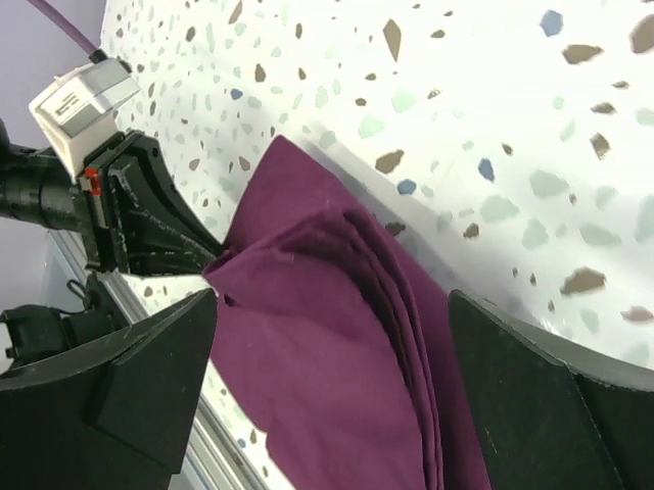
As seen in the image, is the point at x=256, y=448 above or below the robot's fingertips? Below
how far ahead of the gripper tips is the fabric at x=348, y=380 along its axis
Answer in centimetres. 2.1
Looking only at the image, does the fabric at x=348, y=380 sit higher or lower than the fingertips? Lower
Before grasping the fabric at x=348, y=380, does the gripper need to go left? Nope
